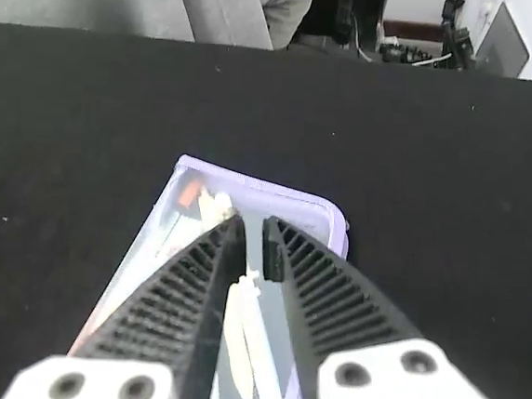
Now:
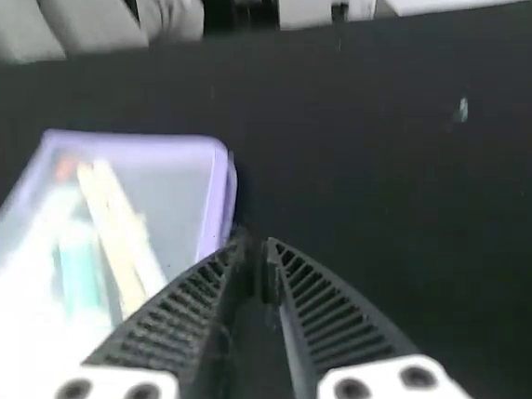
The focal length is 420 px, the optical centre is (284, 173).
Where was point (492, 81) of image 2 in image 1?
out of view
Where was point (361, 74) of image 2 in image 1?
[491, 197]
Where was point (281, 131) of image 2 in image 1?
[399, 236]
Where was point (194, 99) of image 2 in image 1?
[320, 171]
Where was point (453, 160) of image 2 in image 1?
out of view
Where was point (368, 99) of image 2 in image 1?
[494, 228]
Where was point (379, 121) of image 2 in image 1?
[500, 258]
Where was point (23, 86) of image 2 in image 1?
[167, 106]
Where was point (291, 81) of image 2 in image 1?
[418, 181]
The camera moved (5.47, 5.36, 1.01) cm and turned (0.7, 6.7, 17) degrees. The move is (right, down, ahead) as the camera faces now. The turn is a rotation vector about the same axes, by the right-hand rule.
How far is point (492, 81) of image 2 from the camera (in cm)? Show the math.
Same point in image 1: out of view, so can't triangulate
Estimated depth ≈ 29.0 cm
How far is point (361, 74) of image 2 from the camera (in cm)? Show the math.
Same point in image 1: (491, 197)
Lens distortion: small
Corrected for the turn = (491, 197) rotated by (-0.7, -6.7, -17) degrees = (432, 149)
Parallax in y = 149 - 74 = 75 px
Pixels from centre = 149 - 173 = -24 px
Depth = (focal length · move down - pixels from centre · move ahead) / parallax = (420 · 5.36 - (-24) · 1.01) / 75 = (2251.2 - (-24.24)) / 75 = 2275.44 / 75 = 30.3 cm
